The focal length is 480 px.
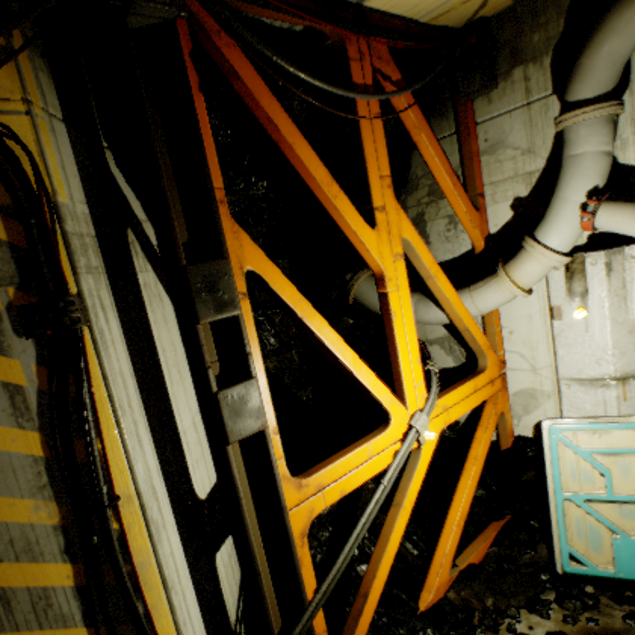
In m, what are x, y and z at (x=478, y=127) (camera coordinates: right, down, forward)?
(2.15, -2.55, 7.31)

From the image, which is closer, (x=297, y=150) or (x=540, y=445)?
(x=297, y=150)

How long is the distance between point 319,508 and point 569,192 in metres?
4.53

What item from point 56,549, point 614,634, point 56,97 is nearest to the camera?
point 56,549

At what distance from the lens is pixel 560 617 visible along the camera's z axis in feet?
18.7

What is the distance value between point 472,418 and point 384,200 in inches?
168

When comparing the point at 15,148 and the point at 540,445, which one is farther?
the point at 540,445

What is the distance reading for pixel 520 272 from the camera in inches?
256

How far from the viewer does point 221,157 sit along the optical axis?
4.94m

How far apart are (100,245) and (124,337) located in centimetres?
73

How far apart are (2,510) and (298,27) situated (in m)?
5.58

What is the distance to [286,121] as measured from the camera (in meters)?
4.73

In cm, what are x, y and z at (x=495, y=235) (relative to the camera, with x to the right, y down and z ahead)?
(248, -111, 741)

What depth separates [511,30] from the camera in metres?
6.83

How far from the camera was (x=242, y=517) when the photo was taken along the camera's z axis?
12.9 ft

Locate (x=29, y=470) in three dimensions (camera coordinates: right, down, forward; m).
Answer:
(-1.85, 0.98, 2.82)

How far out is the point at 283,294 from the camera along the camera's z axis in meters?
4.53

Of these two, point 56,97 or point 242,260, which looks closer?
point 56,97

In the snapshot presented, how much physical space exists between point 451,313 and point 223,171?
11.6 ft

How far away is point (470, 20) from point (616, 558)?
6894 millimetres

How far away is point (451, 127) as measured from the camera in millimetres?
7557

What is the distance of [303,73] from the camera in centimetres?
481

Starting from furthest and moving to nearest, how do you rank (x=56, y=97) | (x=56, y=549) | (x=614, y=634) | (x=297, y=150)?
(x=614, y=634), (x=297, y=150), (x=56, y=97), (x=56, y=549)
